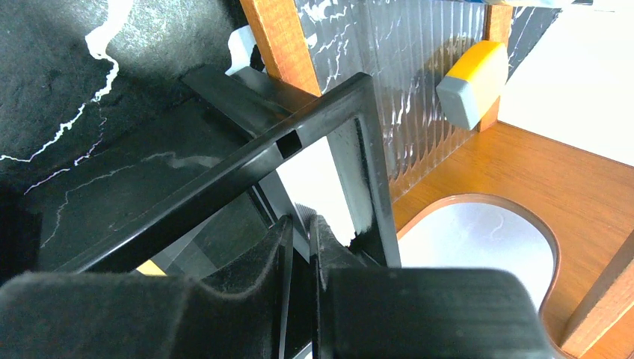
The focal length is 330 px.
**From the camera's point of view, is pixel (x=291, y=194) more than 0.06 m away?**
yep

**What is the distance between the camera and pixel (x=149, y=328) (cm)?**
3.0 cm

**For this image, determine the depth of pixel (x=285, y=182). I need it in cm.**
11.8 cm

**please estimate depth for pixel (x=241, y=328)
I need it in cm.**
5.2 cm

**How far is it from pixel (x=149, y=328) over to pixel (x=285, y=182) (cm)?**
8.9 cm

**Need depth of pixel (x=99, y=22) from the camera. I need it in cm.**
11.3 cm

